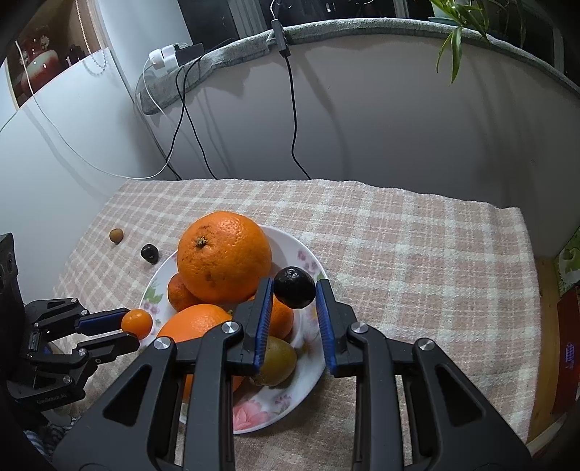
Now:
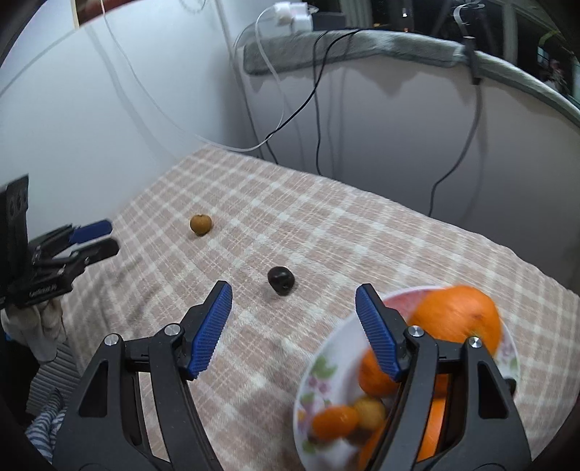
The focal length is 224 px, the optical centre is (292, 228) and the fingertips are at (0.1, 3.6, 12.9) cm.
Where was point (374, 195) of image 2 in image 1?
[224, 179]
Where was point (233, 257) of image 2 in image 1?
[132, 250]
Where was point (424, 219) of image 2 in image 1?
[259, 184]
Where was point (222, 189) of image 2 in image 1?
[132, 209]
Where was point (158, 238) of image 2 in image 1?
[96, 254]
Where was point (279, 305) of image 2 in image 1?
[151, 270]
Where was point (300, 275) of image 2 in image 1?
[164, 248]
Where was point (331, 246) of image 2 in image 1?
[184, 224]
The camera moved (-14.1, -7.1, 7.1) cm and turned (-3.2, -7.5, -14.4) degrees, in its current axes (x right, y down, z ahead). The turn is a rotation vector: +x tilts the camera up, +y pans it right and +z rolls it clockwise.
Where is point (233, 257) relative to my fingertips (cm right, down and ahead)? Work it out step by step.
Match in image 1: (132, 250)
Lens distortion: too large to triangulate
Estimated depth ≈ 23.6 cm
Right of the camera = (x − centre x) × depth ÷ focal length = (233 − 292) × 23.6 ÷ 224 = -6.2 cm
Down from the camera = (y − centre y) × depth ÷ focal length = (257 − 228) × 23.6 ÷ 224 = 3.1 cm
Offset = (right, down, depth) − fingertips = (-6.2, 3.1, 23.6) − (0.1, 3.6, 12.9) = (-6.3, -0.5, 10.7) cm
Between the fingers? no
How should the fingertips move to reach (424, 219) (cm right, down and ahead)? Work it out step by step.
Match in image 1: (259, 184)
Lens distortion: too large to triangulate
Estimated depth ≈ 22.6 cm
Right of the camera ≈ 15.3 cm
Down from the camera ≈ -1.1 cm
Offset = (right, down, depth) − fingertips = (15.3, -1.1, 22.6) − (0.1, 3.6, 12.9) = (15.2, -4.7, 9.7) cm
Between the fingers? no
